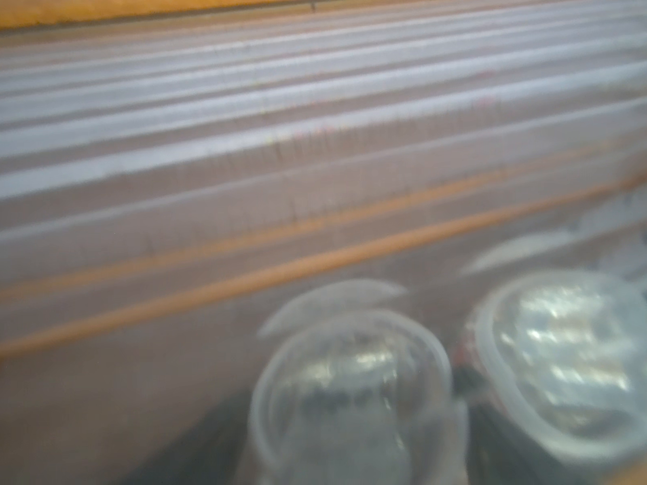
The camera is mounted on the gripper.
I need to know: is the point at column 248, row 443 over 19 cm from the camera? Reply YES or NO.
NO.
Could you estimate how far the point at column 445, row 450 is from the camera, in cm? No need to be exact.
8 cm.
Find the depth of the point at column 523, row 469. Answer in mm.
54 mm.
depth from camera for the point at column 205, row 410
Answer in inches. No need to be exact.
6 in.
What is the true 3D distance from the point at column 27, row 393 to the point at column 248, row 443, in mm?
163 mm.
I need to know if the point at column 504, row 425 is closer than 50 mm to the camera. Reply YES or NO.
NO.
